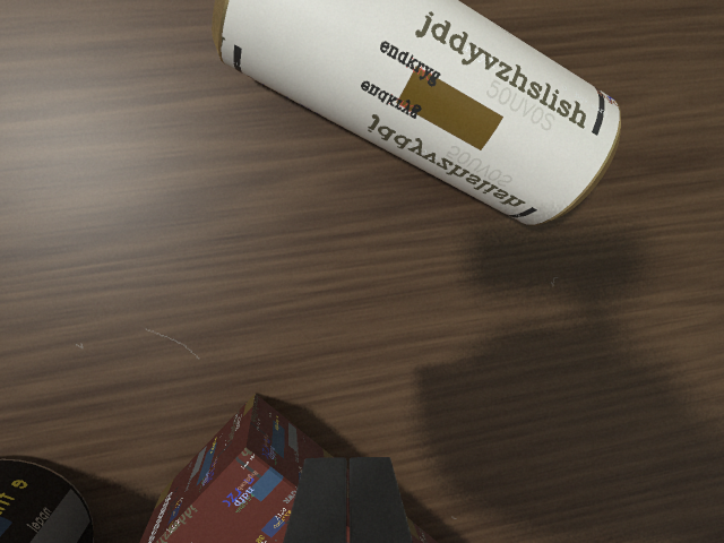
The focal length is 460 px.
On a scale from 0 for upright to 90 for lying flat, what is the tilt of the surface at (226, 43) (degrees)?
26

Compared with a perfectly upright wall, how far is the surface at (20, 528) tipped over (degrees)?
0

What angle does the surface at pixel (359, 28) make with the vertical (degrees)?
78

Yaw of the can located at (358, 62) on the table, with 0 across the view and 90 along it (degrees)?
26

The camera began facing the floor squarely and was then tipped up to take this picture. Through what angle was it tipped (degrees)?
12

